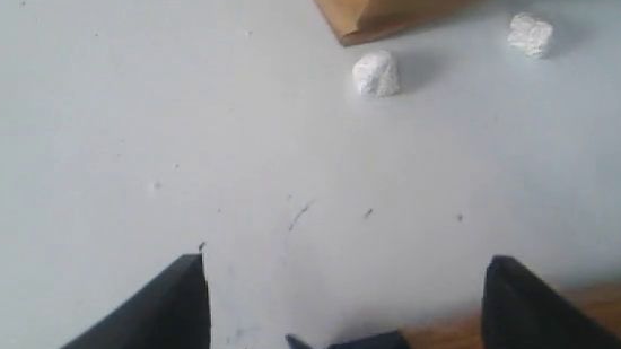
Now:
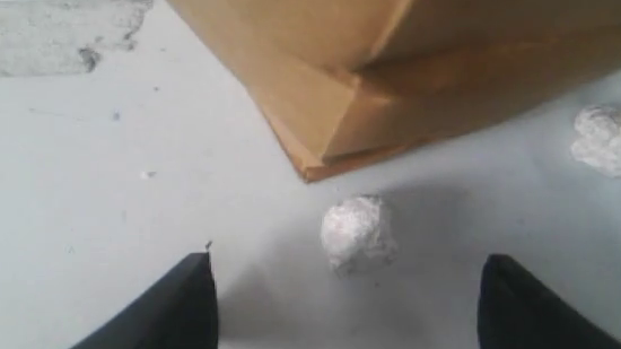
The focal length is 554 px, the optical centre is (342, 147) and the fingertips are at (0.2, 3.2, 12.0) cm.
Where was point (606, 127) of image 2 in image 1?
[528, 21]
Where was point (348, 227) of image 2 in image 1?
[371, 63]
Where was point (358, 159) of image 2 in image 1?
[375, 33]
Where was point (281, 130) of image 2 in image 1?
[330, 9]
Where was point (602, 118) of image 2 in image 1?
[526, 17]
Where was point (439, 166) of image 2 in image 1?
[425, 44]
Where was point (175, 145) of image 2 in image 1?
[262, 17]
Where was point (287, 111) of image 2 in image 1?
out of view
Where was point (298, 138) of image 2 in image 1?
[342, 9]
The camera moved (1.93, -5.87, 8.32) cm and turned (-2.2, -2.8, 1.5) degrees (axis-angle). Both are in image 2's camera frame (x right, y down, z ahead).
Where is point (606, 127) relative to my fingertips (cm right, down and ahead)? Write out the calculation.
Match in image 1: (528, 21)
Lens distortion: small
Corrected for the turn = (528, 21) rotated by (2.2, 2.8, -1.5) degrees = (557, -9)
Disparity in y = -9 - 127 = -136 px
Pixels from centre = -9 - 147 = -156 px
Depth = (focal length × move down - pixels from centre × move ahead) / disparity = (554 × (-5.87) - (-156) × 8.32) / (-136) = (-3251.98 - (-1297.92)) / (-136) = -1954.06 / (-136) = 14.4 cm
Right of the camera = (x - centre x) × depth / focal length = (606 - 342) × 14.4 / 554 = 6.9 cm
Down from the camera = (y - centre y) × depth / focal length = (127 - 147) × 14.4 / 554 = -0.5 cm
Offset = (right, down, depth) - fingertips = (6.9, -0.5, 14.4) - (0.2, 3.2, 12.0) = (6.7, -3.7, 2.4) cm
Would the fingertips close on that exact spot? no
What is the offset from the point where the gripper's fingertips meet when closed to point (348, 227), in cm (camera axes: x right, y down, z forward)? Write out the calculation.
Match in image 1: (371, 63)
Lens distortion: small
Corrected for the turn = (371, 63) rotated by (2.2, 2.8, -1.5) degrees = (396, 40)
Disparity in y = 40 - 227 = -187 px
Pixels from centre = 40 - 147 = -107 px
Depth = (focal length × move down - pixels from centre × move ahead) / disparity = (554 × (-5.87) - (-107) × 8.32) / (-187) = (-3251.98 - (-890.24)) / (-187) = -2361.74 / (-187) = 12.6 cm
Right of the camera = (x - centre x) × depth / focal length = (348 - 342) × 12.6 / 554 = 0.1 cm
Down from the camera = (y - centre y) × depth / focal length = (227 - 147) × 12.6 / 554 = 1.8 cm
Offset = (right, down, depth) - fingertips = (0.1, 1.8, 12.6) - (0.2, 3.2, 12.0) = (-0.1, -1.4, 0.6) cm
Would the fingertips close on that exact spot? maybe
